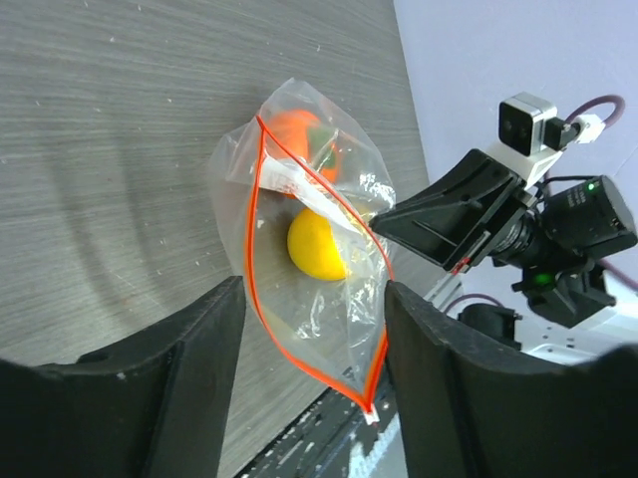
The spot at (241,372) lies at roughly 33.1 cm from the camera.
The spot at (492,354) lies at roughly 7.7 cm from the camera.
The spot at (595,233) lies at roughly 34.2 cm from the camera.
